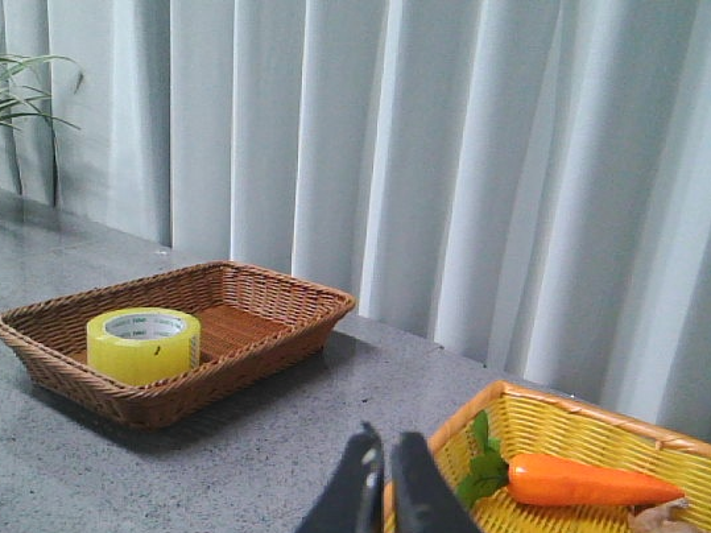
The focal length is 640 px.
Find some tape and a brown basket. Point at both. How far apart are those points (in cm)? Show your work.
Tape: pixel (139, 346), depth ≈ 62.6 cm
Brown basket: pixel (265, 319), depth ≈ 84.9 cm
Difference across the image ≈ 8.2 cm
Depth difference = 84.9 - 62.6 = 22.3 cm
Total distance = √(difference across the image² + depth difference²) = √(8.2² + 22.3²) = 23.8 cm
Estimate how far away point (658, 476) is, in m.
0.547
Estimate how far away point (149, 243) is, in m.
1.182
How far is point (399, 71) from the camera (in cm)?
77.7
